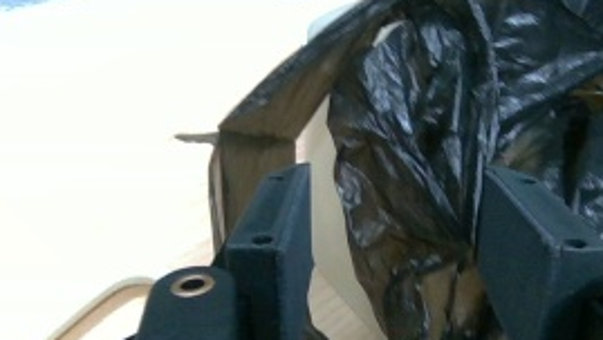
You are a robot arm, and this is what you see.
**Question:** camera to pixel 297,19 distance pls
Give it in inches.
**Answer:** 18.2 inches

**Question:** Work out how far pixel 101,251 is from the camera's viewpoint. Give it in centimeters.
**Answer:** 29.0 centimeters

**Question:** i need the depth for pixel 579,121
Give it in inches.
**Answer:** 6.4 inches

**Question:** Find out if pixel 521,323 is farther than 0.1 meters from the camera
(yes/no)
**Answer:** No

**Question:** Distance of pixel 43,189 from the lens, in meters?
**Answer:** 0.318 meters

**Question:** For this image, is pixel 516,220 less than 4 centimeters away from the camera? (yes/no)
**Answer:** No

